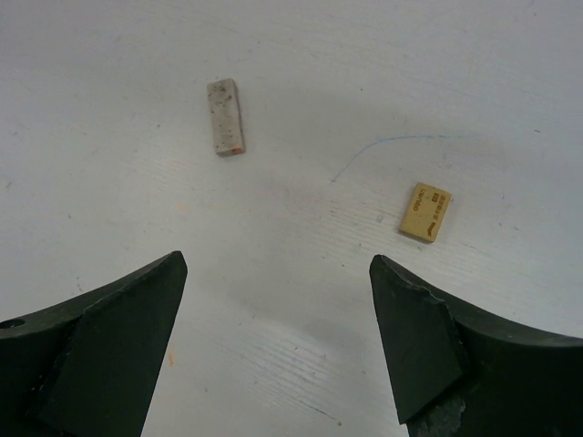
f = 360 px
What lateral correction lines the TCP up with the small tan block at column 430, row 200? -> 0.091 m right
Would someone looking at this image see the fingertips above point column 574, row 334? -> yes
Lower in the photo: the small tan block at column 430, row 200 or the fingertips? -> the fingertips
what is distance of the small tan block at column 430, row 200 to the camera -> ~0.220 m
